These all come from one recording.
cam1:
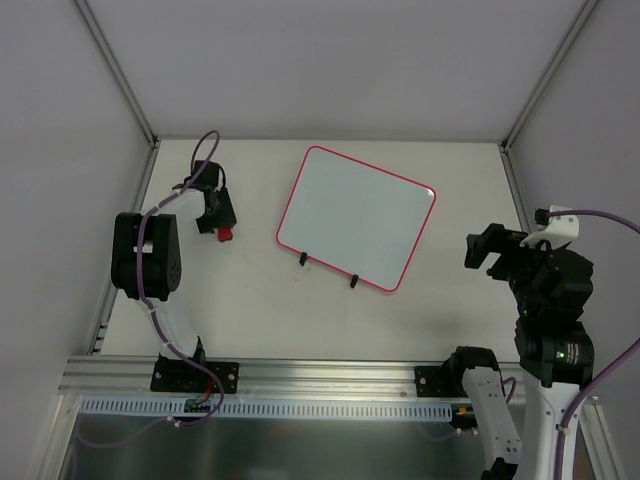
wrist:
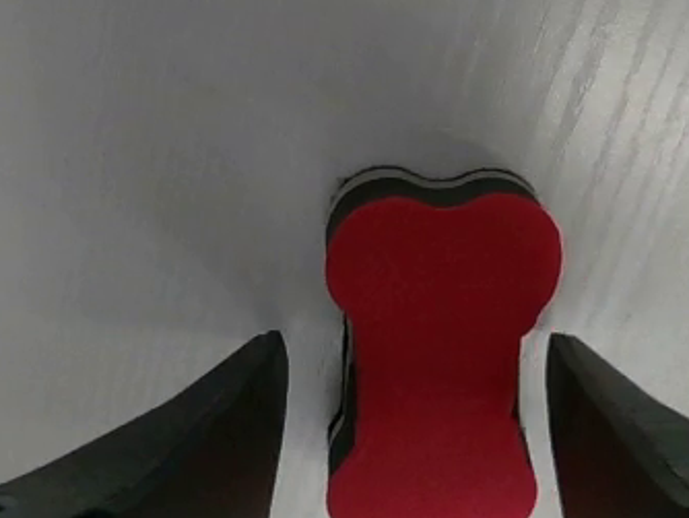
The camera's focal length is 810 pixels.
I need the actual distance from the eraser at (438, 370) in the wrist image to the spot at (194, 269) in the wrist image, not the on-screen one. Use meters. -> 0.054 m
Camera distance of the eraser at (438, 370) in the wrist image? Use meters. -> 0.141 m
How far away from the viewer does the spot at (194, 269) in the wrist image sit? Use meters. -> 0.163 m
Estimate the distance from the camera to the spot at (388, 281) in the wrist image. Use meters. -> 0.135 m
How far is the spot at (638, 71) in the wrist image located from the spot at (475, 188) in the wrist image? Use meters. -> 0.037 m
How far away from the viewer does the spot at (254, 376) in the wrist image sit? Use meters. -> 0.126 m
